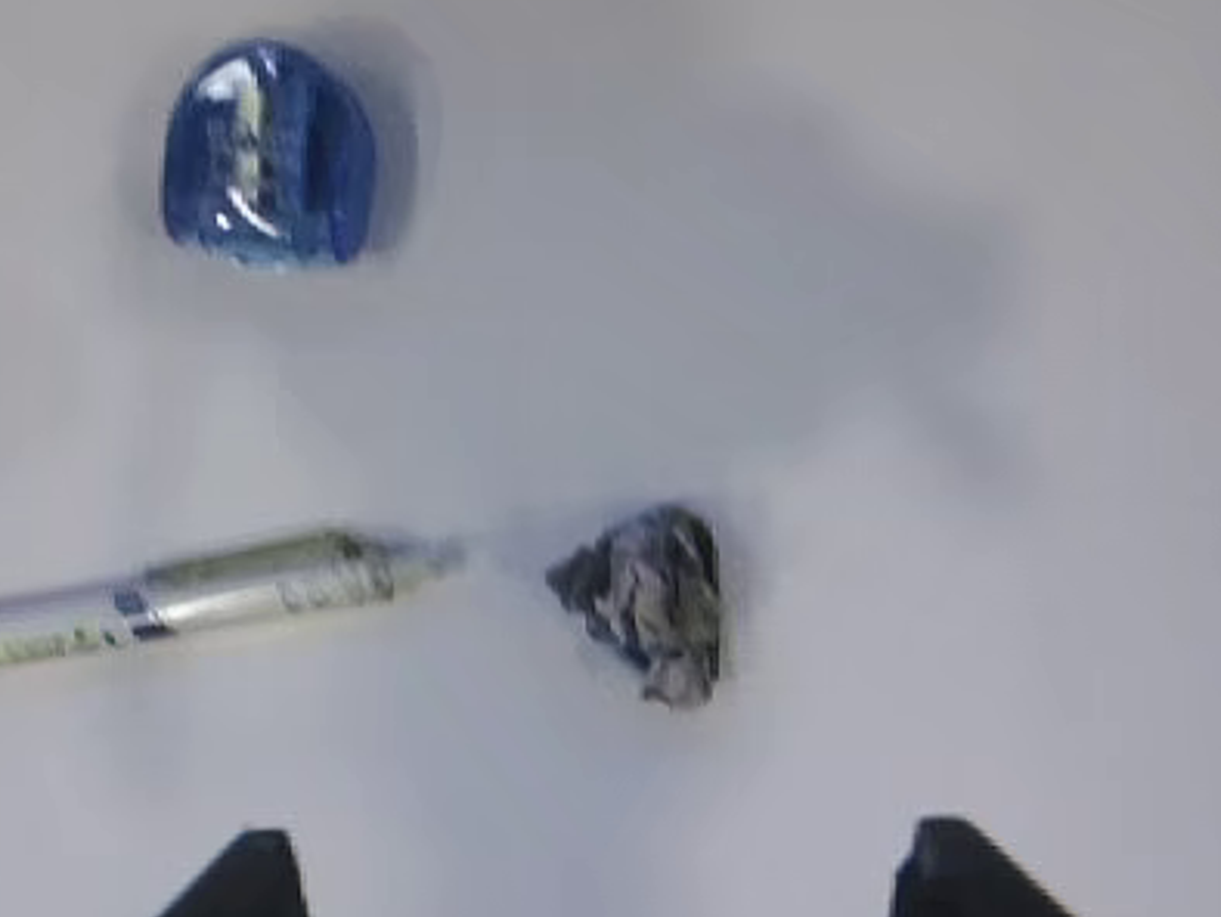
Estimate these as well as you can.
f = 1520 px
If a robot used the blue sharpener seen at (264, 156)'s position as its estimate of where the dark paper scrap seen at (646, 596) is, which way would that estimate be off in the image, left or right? Left
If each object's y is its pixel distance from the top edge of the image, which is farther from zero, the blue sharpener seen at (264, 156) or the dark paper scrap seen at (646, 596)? The dark paper scrap
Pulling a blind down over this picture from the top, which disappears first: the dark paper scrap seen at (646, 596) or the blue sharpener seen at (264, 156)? The blue sharpener
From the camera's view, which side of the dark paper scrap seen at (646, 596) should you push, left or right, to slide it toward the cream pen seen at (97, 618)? Right
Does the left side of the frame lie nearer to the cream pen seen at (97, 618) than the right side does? Yes
